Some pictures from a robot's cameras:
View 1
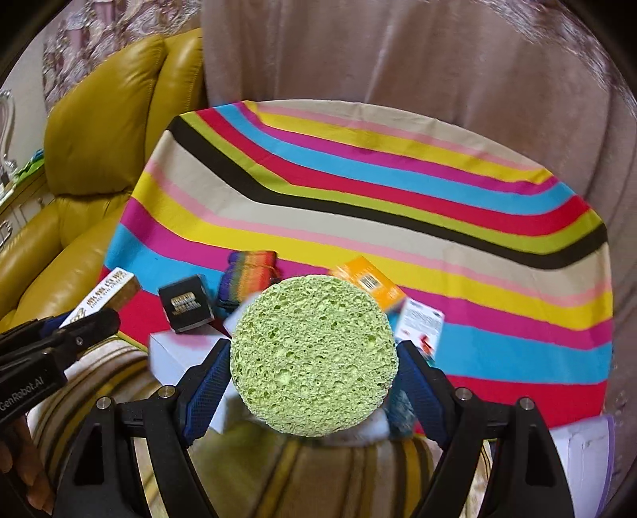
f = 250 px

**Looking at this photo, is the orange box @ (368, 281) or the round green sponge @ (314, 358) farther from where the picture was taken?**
The orange box.

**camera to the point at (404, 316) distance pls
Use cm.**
Approx. 21 cm.

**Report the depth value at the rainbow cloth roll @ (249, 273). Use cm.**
Approx. 25 cm.

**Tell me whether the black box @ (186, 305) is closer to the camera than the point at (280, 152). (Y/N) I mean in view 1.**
Y.

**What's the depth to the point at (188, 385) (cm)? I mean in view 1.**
Approx. 7 cm.

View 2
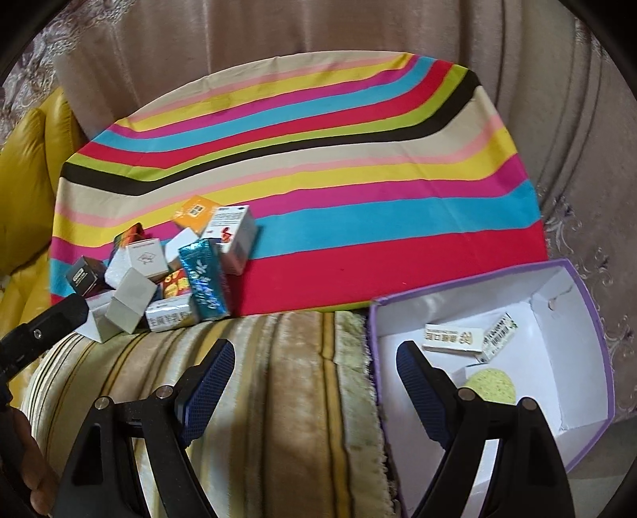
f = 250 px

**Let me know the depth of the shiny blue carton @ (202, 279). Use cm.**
Approx. 20 cm.

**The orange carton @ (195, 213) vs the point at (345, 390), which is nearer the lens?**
The point at (345, 390).

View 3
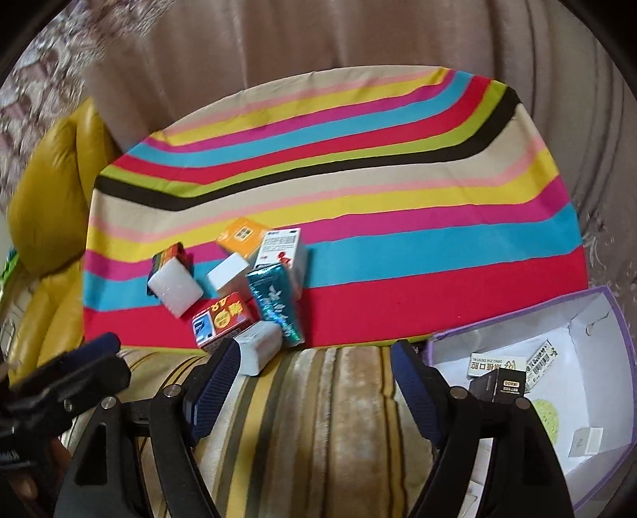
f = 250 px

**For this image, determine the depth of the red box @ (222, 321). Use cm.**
Approx. 22 cm.

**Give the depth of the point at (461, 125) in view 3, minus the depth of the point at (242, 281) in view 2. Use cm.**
11 cm.

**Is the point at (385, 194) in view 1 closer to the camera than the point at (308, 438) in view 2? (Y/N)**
N.

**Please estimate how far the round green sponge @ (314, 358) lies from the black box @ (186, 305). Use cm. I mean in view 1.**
Approx. 13 cm.

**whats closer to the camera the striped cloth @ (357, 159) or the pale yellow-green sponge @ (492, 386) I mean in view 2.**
The pale yellow-green sponge.

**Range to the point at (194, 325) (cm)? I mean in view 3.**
Approx. 22 cm.

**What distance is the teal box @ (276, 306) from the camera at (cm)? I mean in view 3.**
Approx. 20 cm.

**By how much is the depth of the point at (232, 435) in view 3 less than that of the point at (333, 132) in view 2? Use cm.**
29 cm.

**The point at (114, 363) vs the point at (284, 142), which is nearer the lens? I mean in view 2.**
The point at (114, 363).

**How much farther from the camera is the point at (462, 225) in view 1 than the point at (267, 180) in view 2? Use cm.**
6 cm.

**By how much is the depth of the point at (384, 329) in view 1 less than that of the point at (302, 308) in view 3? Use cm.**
14 cm.

